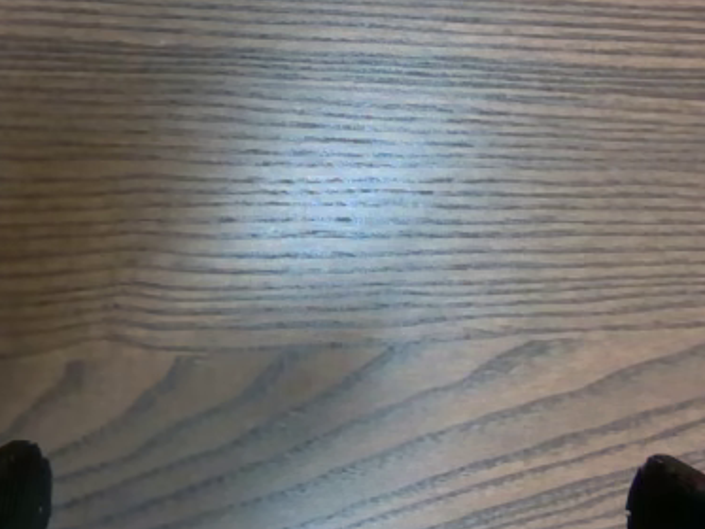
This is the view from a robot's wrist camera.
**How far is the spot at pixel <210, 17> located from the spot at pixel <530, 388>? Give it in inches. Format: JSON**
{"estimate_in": 6.1}

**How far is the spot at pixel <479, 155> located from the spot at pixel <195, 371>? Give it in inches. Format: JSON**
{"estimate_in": 4.3}

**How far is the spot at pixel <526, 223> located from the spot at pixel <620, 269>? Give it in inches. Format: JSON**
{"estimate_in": 1.5}

